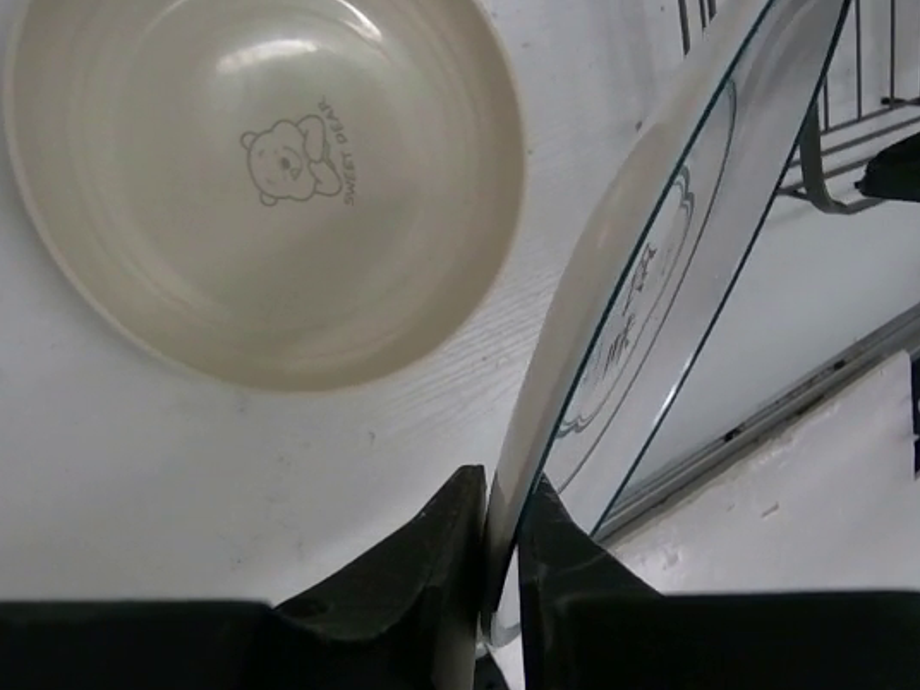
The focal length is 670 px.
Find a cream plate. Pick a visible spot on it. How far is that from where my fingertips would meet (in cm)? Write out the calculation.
Where the fingertips would meet: at (496, 481), depth ≈ 14.9 cm
Cream plate: at (272, 174), depth ≈ 27.9 cm
Forward = object depth - fingertip depth = 27.9 - 14.9 = 13.0 cm
Right of the fingertips ≈ -9.9 cm
Down from the fingertips ≈ -11.4 cm
Distance = √(forward² + right² + down²) = √(13.0² + (-9.9)² + (-11.4)²) = 19.9 cm
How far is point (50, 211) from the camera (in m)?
0.235
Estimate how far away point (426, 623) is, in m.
0.066
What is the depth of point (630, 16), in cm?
34.3
